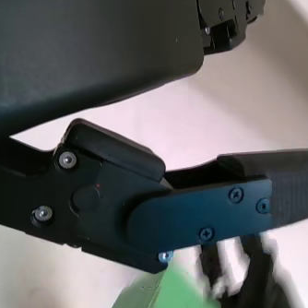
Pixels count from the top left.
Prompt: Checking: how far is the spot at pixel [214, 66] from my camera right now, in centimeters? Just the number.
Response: 57.4

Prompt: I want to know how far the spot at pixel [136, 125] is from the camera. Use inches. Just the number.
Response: 18.5

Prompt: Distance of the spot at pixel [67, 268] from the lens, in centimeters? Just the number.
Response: 33.2

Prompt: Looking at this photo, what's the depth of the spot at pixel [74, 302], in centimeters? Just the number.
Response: 32.2

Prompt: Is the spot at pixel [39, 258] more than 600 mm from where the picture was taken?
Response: no

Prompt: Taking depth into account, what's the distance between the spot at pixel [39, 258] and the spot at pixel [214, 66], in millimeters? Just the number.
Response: 397

